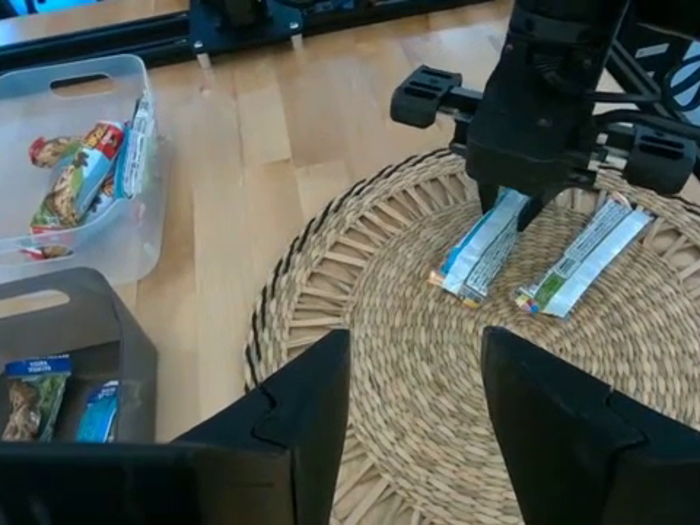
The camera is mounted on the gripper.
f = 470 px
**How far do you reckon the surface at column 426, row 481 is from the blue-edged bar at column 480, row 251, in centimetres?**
About 16.0 centimeters.

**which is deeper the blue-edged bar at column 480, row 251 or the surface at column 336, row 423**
The blue-edged bar at column 480, row 251.

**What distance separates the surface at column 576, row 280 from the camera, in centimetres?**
About 31.5 centimeters.

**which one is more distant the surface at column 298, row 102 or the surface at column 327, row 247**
The surface at column 298, row 102.

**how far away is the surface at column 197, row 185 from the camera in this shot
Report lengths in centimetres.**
About 43.4 centimeters.

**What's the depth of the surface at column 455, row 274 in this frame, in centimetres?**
About 33.6 centimeters.

